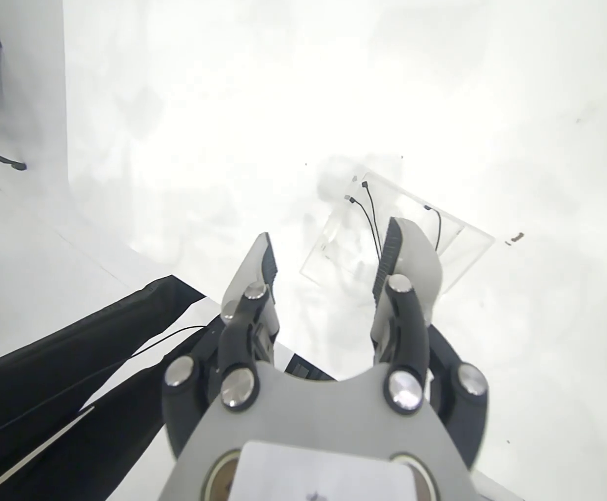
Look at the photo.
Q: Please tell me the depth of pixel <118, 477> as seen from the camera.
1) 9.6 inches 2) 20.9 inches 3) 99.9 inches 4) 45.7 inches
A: 2) 20.9 inches
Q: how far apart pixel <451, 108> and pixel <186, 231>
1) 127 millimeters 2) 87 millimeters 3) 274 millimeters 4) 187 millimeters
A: 3) 274 millimeters
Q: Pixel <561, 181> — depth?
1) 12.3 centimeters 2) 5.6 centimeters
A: 1) 12.3 centimeters
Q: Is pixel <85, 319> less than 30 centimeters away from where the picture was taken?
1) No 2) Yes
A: 1) No
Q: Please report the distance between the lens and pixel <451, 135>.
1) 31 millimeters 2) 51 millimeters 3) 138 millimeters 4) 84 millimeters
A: 3) 138 millimeters
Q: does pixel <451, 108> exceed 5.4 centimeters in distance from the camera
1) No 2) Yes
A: 2) Yes
